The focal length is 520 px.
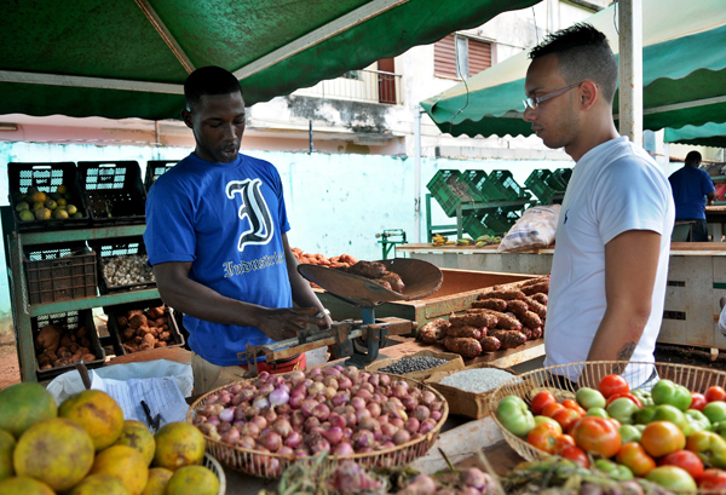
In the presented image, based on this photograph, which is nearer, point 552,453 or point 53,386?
point 552,453

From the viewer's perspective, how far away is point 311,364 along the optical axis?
3.17m

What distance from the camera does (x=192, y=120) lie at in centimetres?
244

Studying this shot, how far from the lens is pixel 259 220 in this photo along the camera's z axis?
7.98 ft

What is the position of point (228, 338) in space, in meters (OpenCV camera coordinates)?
(-0.61, 0.41, 2.35)

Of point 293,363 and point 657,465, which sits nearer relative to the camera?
point 657,465

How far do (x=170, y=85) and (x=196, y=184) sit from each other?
7.10 feet

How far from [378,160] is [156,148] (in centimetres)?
490

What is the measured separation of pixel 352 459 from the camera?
1210 millimetres

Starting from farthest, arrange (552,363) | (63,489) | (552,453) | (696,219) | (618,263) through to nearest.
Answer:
(696,219) > (552,363) > (618,263) > (552,453) > (63,489)

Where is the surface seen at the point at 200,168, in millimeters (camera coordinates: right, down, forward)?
(-745, -360, 2361)

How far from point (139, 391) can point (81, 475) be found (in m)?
1.20

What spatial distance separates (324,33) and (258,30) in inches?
16.8

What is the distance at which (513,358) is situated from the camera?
11.2ft

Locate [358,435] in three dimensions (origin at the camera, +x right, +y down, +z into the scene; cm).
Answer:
(-1, 49, 134)

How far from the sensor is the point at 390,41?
3154mm

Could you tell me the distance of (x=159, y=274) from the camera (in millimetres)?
2225

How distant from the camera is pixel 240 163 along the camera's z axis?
2.51m

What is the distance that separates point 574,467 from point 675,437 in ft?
0.94

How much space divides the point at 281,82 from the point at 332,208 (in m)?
7.19

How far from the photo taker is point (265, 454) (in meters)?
1.26

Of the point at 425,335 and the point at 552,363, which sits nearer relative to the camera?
the point at 552,363

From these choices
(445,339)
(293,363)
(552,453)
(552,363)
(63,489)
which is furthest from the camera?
(445,339)
